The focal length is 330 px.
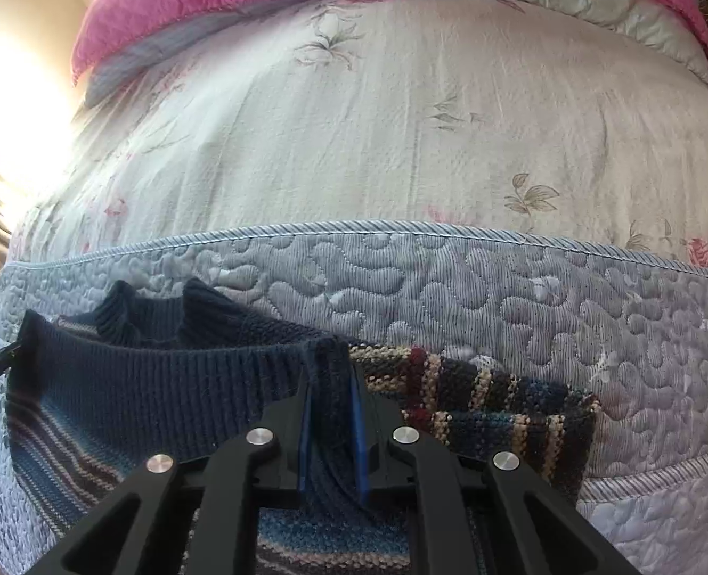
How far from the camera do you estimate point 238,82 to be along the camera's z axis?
1.000ft

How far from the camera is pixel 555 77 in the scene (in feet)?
0.812

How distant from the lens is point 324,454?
0.121m

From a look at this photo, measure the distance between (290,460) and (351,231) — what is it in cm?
16.7

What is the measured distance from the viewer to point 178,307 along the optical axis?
0.758 feet

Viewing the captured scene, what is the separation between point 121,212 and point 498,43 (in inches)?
18.66

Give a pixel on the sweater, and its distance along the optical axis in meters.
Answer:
(490, 405), 0.153 meters

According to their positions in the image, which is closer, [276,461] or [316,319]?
[276,461]

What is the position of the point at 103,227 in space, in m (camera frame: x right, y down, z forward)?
(-0.295, -0.072, 0.299)

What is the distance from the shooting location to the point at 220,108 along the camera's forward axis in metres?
0.293

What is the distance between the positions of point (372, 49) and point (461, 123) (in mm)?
143

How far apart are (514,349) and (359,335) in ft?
0.302

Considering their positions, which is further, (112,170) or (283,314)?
(112,170)

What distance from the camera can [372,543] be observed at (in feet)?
0.354

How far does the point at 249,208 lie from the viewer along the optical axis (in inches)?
9.78

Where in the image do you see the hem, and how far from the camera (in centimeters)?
[160, 395], 14.9 centimeters

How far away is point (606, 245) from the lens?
0.181 m

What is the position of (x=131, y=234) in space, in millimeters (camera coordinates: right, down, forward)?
(-232, -56, 282)

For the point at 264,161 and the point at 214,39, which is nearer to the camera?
the point at 264,161
